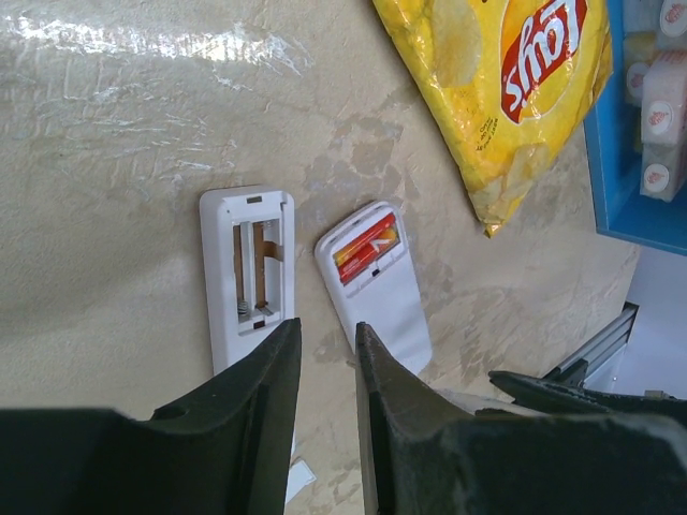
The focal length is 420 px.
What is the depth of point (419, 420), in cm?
6.9
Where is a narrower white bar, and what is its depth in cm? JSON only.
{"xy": [247, 279], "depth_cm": 18.8}
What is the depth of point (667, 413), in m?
0.151
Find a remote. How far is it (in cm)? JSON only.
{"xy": [386, 317], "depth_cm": 25.0}
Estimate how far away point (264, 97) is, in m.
0.177
